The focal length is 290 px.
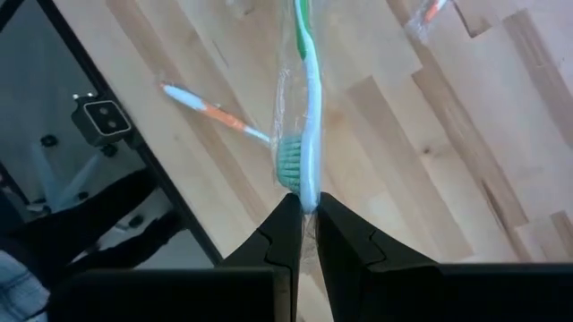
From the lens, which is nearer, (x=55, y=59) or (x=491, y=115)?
(x=491, y=115)

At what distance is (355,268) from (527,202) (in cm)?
30.5

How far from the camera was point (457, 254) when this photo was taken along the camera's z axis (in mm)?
313

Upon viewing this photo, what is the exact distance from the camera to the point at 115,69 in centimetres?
35.8

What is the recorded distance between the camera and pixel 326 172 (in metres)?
0.32

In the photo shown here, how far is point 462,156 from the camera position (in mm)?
283

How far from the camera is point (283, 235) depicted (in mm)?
73

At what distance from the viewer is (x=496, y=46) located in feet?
0.83

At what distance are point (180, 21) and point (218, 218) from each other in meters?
0.24

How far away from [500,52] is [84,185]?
1.78 metres

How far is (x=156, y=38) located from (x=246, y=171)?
185mm

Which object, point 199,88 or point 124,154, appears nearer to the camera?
point 199,88

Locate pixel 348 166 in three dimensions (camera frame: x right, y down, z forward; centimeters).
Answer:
(6.9, 0.8, 31.5)

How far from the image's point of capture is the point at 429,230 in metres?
0.31

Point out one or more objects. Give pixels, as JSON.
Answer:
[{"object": "wrapped green toothbrush", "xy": [304, 134]}]

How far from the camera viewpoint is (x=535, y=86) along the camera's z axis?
0.25 meters

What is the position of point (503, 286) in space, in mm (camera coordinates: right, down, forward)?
(27, 15, 35)

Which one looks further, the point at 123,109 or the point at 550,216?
the point at 123,109
